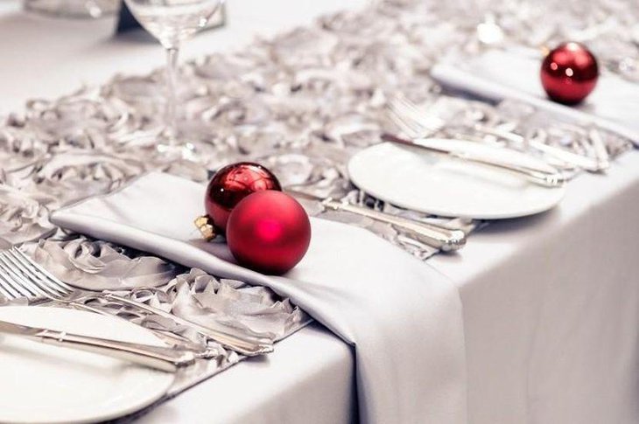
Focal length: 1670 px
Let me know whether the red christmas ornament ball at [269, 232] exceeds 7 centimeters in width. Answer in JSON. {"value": false}
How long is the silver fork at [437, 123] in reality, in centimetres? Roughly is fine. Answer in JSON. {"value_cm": 20}
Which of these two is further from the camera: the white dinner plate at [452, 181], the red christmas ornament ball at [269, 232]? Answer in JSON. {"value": "white dinner plate"}
